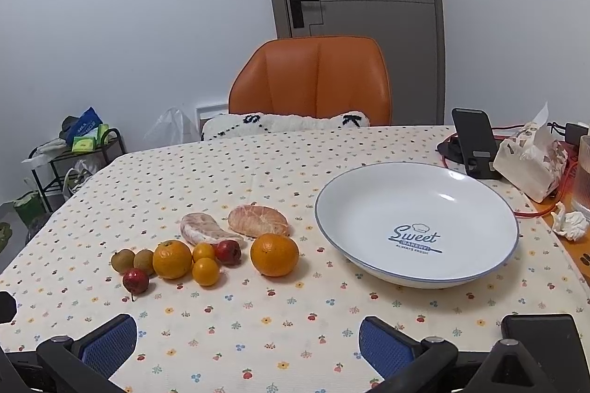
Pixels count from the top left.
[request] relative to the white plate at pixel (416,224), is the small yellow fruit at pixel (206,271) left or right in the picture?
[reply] left
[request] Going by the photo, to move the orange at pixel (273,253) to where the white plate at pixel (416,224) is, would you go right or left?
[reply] right
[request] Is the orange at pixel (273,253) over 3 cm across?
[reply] yep
